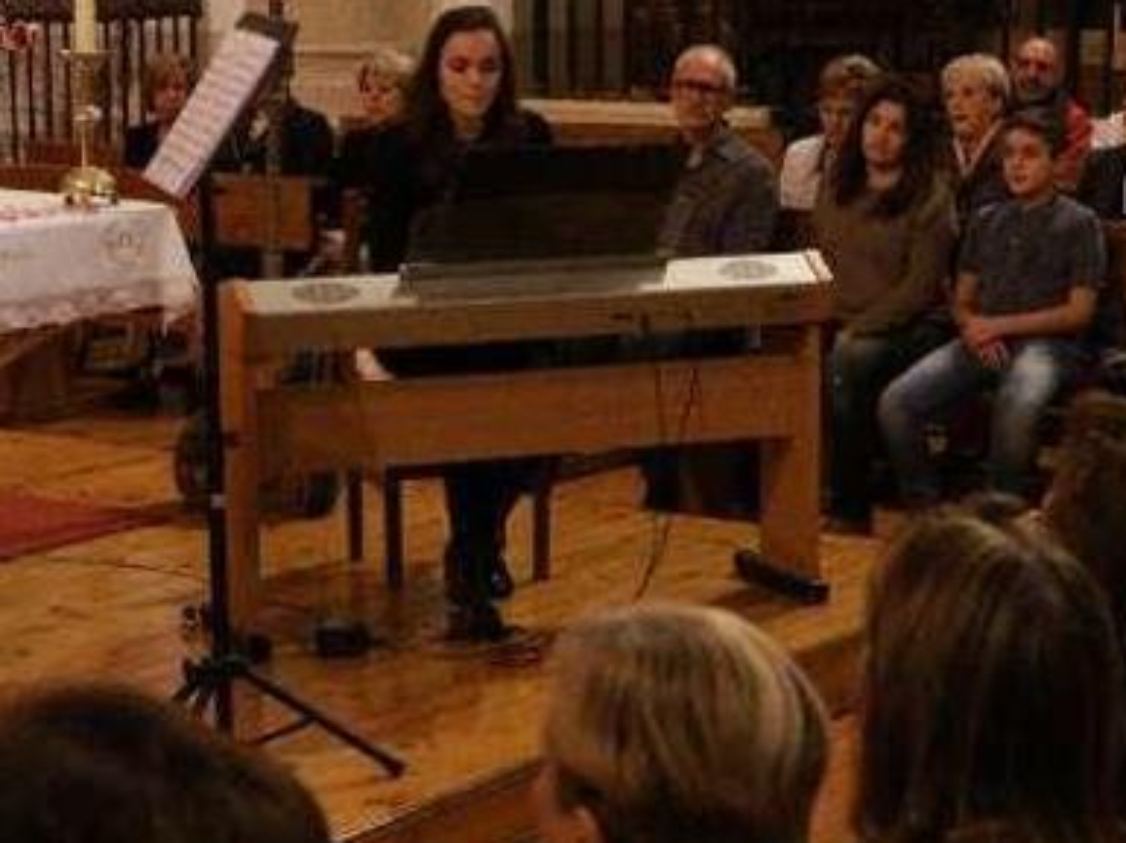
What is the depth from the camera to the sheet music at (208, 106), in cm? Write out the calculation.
Edge pixels: (270, 16), (161, 194)
Physical size across the line of sight ≈ 29.8 cm
Size in the image = sqrt((270 - 161)^2 + (194 - 16)^2) = 209 px
Focal length ≈ 2750 px
Depth = focal length * physical size / size in the image = 2750 * 29.8 / 209 = 392.1 cm
